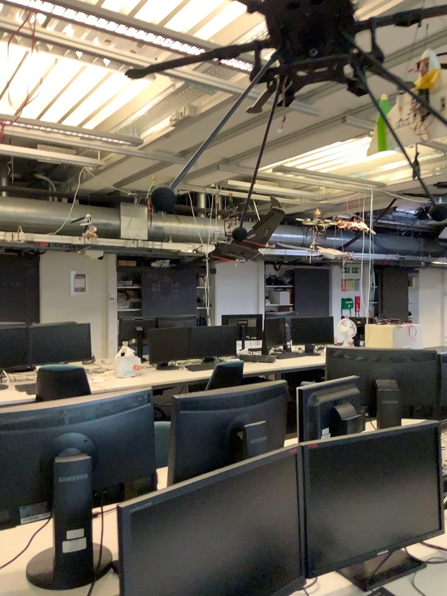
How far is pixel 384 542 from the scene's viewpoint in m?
1.51

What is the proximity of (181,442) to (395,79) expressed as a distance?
4.15 feet

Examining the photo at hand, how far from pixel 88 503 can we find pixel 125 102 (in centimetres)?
345

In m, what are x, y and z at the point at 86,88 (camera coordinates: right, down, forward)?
(-1.10, -1.65, 3.93)

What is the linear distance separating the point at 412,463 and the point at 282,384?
0.60 meters

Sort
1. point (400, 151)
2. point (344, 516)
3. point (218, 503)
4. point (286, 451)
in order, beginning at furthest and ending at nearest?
point (400, 151) → point (344, 516) → point (286, 451) → point (218, 503)

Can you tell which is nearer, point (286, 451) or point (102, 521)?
point (286, 451)

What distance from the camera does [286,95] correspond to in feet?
4.55

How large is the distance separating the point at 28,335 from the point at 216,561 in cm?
373

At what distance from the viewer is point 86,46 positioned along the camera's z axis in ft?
8.18

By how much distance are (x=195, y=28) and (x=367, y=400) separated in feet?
7.51

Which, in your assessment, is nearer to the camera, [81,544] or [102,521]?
[81,544]

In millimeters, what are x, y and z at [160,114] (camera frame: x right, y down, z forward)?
(-537, -1534, 4176)

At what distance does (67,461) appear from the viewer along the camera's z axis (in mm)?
1390

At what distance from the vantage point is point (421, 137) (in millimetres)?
1508

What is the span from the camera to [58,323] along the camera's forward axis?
4.73m

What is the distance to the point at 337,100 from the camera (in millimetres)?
3281

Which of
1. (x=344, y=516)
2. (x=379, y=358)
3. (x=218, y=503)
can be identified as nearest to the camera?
(x=218, y=503)

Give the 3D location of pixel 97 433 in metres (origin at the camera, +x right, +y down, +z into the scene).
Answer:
(-0.39, 0.42, 1.53)

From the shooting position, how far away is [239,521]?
1.20 m

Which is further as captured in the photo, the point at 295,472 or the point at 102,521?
the point at 102,521

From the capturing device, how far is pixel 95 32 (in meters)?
2.43

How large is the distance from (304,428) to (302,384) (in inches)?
7.0
